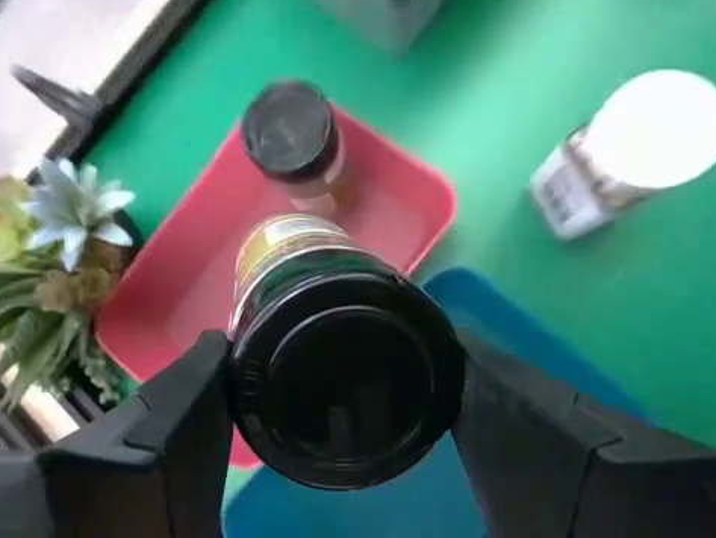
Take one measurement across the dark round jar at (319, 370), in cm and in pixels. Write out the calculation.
Physical size ≈ 4.1 cm
Opposite edges: (257, 454), (394, 271)
Size in pixels = √((394 − 257)² + (454 − 271)²) = 229 px
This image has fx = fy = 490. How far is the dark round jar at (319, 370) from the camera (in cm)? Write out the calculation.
Depth = focal length × physical size ÷ size in pixels = 490 × 4.1 ÷ 229 = 8.8 cm
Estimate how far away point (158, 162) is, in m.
0.361
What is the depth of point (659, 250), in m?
0.282
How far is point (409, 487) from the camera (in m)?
0.294
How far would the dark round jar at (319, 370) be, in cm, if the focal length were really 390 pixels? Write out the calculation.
Depth = focal length × physical size ÷ size in pixels = 390 × 4.1 ÷ 229 = 7.0 cm
